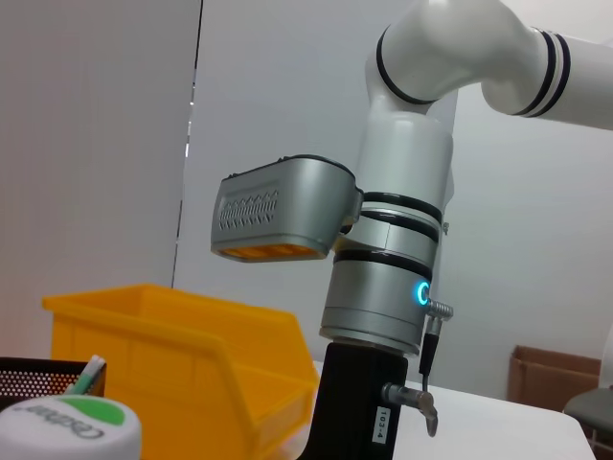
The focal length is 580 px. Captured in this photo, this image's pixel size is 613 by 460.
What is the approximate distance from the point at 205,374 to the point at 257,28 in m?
0.610

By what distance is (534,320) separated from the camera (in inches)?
101.94

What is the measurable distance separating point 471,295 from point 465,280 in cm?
7.3

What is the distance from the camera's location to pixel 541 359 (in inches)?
101.55

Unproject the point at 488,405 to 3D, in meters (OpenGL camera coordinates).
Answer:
(0.238, -0.218, -0.741)

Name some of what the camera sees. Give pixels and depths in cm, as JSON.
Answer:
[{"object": "yellow bin", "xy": [172, 355], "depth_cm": 46.4}, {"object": "bottle cap", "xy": [68, 431], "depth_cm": 12.6}, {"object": "pen holder", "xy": [38, 376], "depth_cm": 38.2}]

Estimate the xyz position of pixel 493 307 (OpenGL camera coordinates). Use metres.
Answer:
(0.863, -0.332, -2.616)

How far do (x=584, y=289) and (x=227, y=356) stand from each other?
2467 mm

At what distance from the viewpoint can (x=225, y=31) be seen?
2.968 feet

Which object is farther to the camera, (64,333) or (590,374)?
(590,374)

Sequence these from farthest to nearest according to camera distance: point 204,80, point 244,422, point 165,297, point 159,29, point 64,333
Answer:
point 204,80 > point 159,29 > point 165,297 > point 64,333 > point 244,422

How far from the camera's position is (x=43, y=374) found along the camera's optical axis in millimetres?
383

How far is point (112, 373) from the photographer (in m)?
0.491

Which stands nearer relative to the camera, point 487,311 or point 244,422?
point 244,422

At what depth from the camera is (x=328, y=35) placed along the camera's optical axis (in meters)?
0.870

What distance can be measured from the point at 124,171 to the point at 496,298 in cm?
218.3

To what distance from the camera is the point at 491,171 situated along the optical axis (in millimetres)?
2584

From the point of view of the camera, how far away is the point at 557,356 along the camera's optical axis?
100.95 inches
